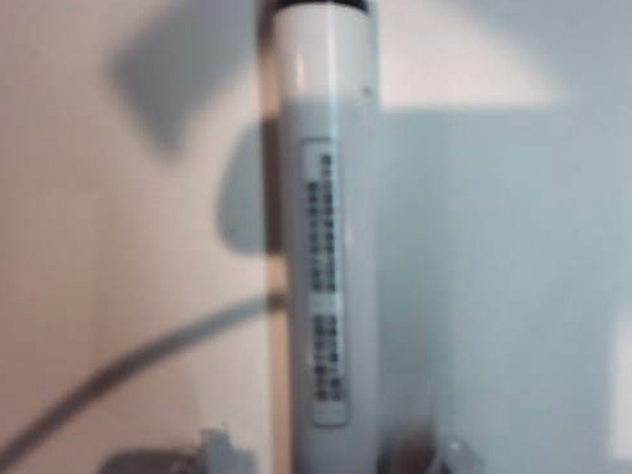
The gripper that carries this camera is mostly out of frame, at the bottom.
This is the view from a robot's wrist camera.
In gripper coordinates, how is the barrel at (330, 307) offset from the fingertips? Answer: 0.2 cm right / 2.6 cm up / 0.7 cm forward
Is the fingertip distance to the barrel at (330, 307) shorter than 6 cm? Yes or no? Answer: Yes
